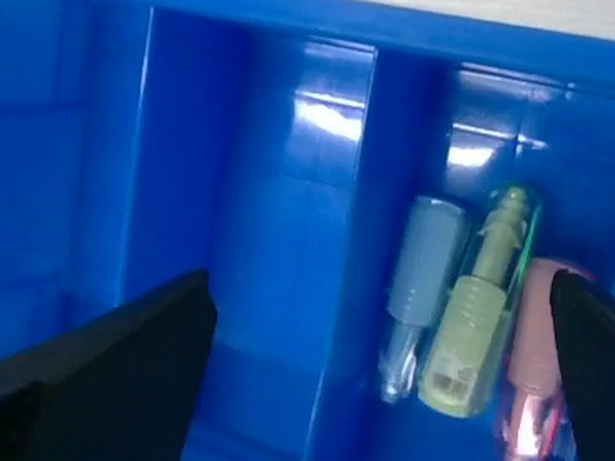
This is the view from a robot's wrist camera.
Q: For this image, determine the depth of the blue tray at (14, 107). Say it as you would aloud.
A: twenty-eight centimetres
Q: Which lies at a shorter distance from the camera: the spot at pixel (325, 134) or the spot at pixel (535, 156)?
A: the spot at pixel (535, 156)
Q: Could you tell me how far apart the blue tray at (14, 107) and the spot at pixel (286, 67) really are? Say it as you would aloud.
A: eleven centimetres
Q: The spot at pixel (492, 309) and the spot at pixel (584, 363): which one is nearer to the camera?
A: the spot at pixel (584, 363)
